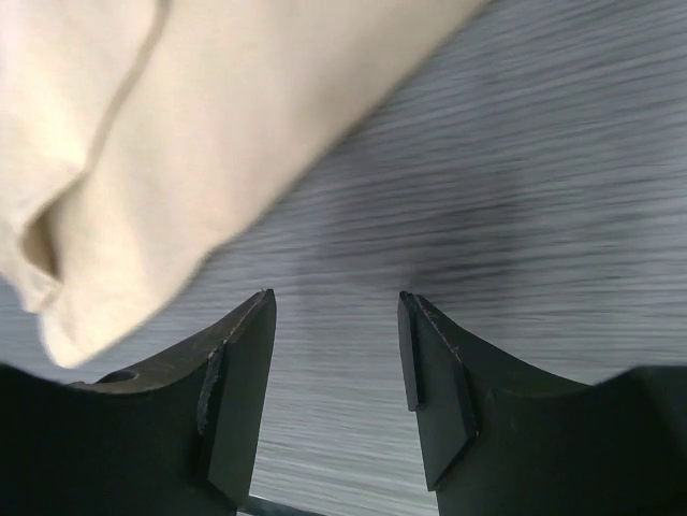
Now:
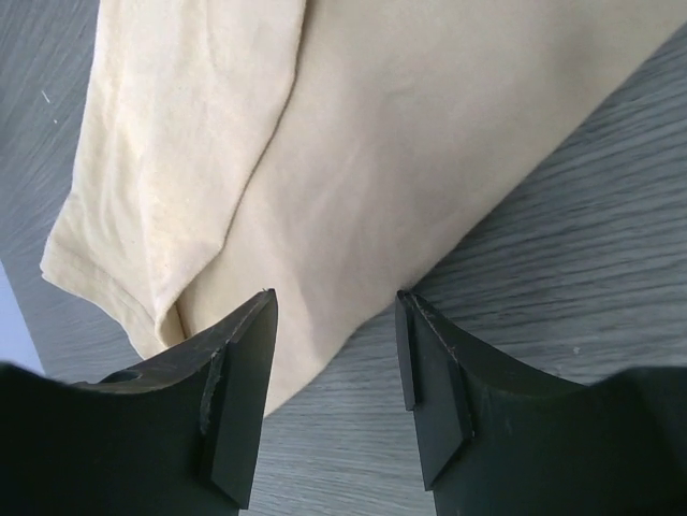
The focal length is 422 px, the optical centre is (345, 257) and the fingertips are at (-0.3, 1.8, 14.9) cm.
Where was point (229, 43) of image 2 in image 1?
out of view
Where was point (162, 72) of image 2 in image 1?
out of view
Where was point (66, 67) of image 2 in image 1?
out of view
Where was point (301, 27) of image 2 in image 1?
out of view
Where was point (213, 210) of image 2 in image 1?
[77, 131]
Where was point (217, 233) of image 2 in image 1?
[82, 155]
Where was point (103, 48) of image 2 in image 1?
out of view
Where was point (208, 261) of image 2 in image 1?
[74, 182]
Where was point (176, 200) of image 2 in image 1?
[37, 115]
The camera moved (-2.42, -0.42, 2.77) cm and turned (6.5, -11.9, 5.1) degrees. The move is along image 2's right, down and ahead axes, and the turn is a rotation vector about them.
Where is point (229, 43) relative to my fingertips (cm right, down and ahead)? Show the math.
Same point in image 1: out of view, so can't triangulate
Depth by eye ≈ 16.4 cm
Right of the camera = (x - centre x) * depth / focal length = (229 - 345) * 16.4 / 422 = -4.5 cm
Down from the camera = (y - centre y) * depth / focal length = (43 - 257) * 16.4 / 422 = -8.3 cm
From the fingertips = (right, down, depth) - fingertips = (-4.5, -8.3, 16.4) - (-0.3, 1.8, 14.9) = (-4.2, -10.1, 1.5) cm
Between the fingers? no
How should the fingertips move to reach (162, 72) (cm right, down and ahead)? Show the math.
Same point in image 1: out of view, so can't triangulate
Depth by eye ≈ 19.0 cm
Right of the camera = (x - centre x) * depth / focal length = (162 - 345) * 19.0 / 422 = -8.2 cm
Down from the camera = (y - centre y) * depth / focal length = (72 - 257) * 19.0 / 422 = -8.3 cm
From the fingertips = (right, down, depth) - fingertips = (-8.2, -8.3, 19.0) - (-0.3, 1.8, 14.9) = (-7.9, -10.1, 4.1) cm
Between the fingers? no
